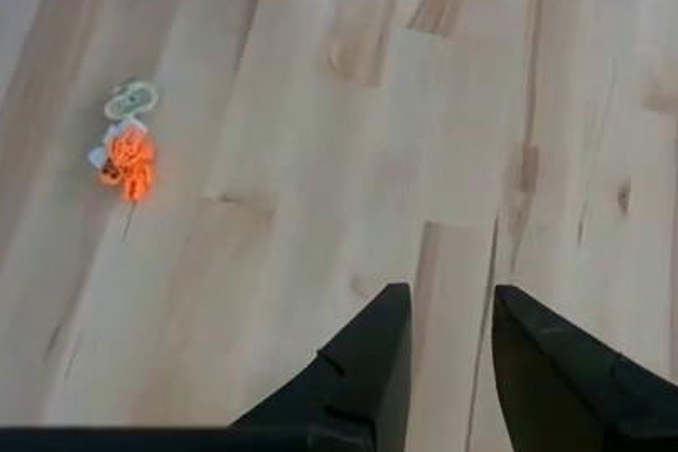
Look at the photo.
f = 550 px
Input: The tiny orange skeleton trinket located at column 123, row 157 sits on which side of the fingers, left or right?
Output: left
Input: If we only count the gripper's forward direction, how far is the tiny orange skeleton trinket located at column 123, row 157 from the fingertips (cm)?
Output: 19.4
